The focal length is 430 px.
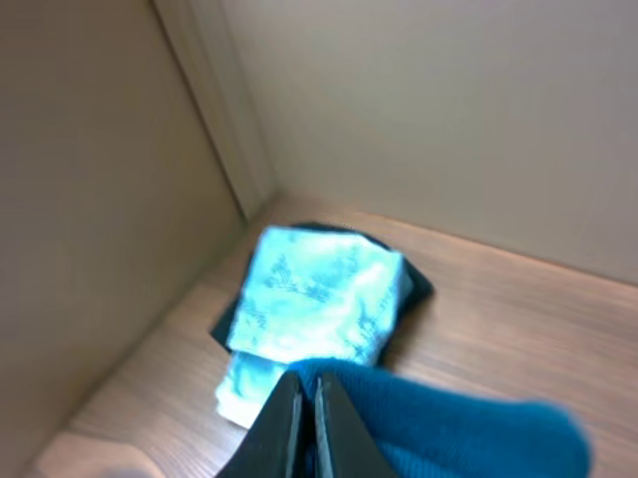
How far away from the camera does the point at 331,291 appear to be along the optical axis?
627 millimetres

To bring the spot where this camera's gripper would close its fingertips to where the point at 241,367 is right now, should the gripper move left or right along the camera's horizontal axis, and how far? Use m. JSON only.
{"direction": "left", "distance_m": 0.111}

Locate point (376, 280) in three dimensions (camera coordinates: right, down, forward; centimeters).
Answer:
(8.2, 5.9, 61.4)

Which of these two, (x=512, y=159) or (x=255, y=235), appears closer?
(x=512, y=159)

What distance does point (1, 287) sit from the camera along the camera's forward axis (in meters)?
0.553

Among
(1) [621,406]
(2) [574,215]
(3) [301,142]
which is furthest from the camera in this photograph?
(3) [301,142]

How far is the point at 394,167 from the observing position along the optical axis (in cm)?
72.0

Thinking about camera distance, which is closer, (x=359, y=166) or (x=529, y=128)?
(x=529, y=128)

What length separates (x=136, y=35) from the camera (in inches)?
24.09

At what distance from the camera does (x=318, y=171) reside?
841mm

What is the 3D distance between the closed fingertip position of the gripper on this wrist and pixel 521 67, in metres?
0.507

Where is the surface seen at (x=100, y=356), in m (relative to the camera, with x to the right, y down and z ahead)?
(-0.360, 0.193, 0.700)

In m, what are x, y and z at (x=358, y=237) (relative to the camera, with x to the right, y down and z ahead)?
(0.057, -0.003, 0.636)

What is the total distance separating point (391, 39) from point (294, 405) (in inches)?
22.07

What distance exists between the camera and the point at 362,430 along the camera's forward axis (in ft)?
0.221

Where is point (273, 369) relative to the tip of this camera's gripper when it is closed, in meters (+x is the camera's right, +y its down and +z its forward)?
(-0.062, 0.148, 0.504)

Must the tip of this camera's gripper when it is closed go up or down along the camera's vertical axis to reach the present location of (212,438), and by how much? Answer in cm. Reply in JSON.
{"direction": "down", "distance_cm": 24.5}

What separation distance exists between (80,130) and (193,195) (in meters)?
0.228

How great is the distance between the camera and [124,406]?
2.149 feet

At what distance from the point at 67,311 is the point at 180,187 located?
0.264 meters

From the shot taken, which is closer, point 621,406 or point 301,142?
point 621,406

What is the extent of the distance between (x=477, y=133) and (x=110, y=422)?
0.676 metres

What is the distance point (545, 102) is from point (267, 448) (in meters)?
0.551

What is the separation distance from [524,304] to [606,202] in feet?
0.606

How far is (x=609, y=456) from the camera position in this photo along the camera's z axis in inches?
19.60

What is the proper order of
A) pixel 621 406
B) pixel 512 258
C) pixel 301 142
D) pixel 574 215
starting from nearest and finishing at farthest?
pixel 621 406, pixel 574 215, pixel 512 258, pixel 301 142

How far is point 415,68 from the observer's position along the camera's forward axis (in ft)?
1.839
